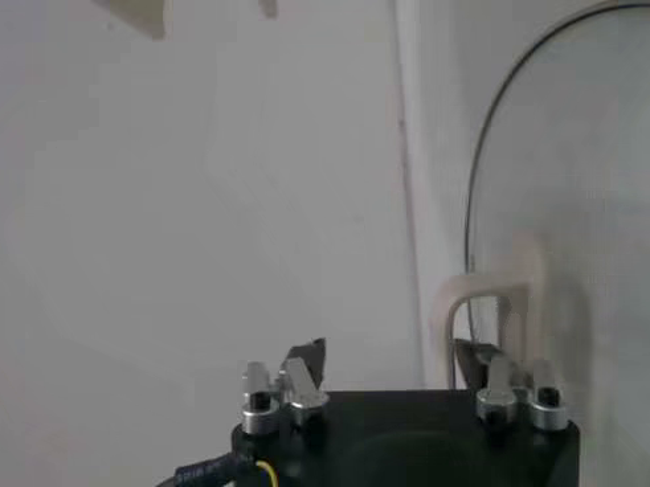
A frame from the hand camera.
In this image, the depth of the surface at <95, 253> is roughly 545 millimeters.
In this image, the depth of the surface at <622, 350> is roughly 159 millimeters.
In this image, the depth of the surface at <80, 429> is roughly 587 millimeters.
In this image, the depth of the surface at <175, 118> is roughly 517 millimeters.
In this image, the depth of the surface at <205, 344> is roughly 568 millimeters.
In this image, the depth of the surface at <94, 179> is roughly 529 millimeters.
